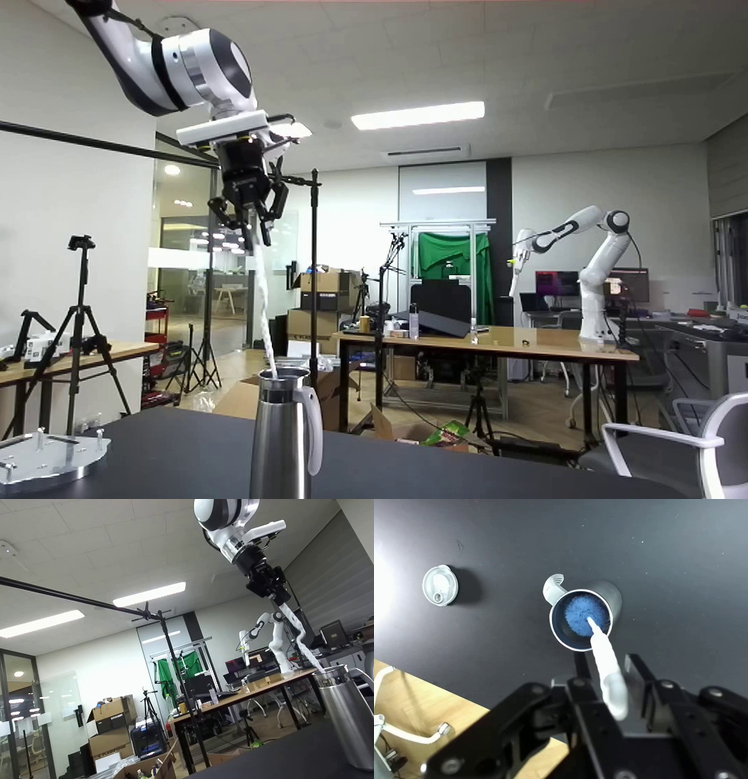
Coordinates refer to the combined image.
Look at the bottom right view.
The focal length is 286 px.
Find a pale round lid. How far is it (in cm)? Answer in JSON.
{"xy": [440, 585], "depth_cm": 66.7}
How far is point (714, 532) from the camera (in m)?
0.522
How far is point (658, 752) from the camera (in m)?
0.089
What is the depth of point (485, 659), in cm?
69.8
